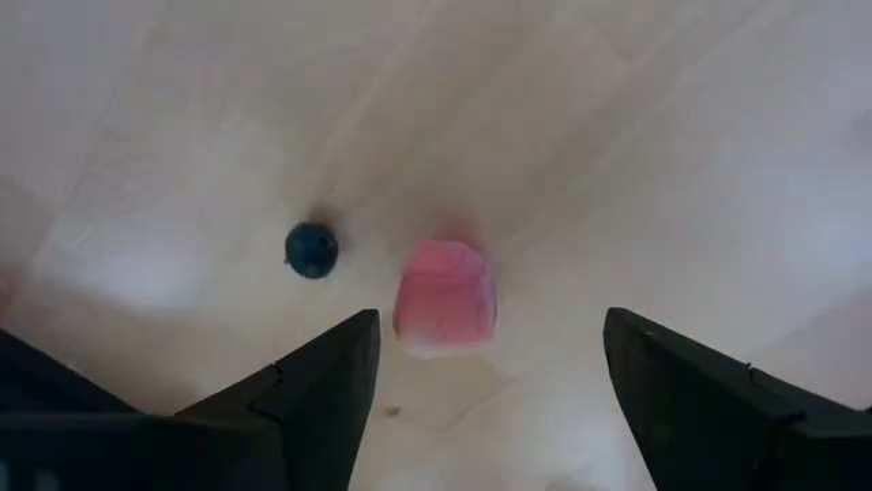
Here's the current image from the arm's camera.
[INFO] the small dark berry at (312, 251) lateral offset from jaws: 0.044 metres left
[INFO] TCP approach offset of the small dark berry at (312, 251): 0.014 metres
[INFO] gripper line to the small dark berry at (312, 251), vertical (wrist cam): 0.015 metres up
